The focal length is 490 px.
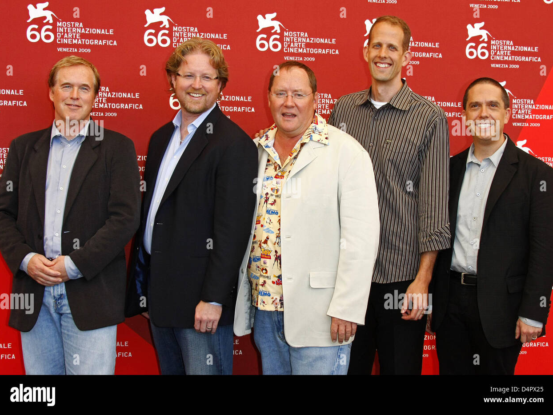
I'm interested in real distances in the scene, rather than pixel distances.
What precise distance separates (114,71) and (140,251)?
1.36 m

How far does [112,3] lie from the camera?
3.12 m

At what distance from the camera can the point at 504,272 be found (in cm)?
241

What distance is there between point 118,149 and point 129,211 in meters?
0.33

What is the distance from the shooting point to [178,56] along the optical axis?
7.77 feet

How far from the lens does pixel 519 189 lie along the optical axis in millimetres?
2425

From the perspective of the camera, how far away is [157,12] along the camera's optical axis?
3.15 metres

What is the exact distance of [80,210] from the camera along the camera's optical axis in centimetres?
230

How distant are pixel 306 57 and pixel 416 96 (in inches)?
37.4

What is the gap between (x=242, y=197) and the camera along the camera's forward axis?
2203mm

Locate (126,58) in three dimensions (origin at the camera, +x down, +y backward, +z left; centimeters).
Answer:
(-97, -316, 97)

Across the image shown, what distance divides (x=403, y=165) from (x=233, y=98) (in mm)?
1318

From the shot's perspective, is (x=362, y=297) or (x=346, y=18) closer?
(x=362, y=297)

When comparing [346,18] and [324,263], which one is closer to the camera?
[324,263]

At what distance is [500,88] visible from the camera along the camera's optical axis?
259cm

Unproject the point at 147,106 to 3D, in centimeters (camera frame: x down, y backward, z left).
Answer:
(-66, -320, 85)

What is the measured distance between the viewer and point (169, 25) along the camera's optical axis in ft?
10.4

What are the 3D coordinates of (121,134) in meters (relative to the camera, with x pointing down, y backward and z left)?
(-0.37, -2.47, 0.78)

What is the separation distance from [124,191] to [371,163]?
118 cm

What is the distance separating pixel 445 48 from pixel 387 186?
146 cm

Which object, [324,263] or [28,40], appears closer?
[324,263]
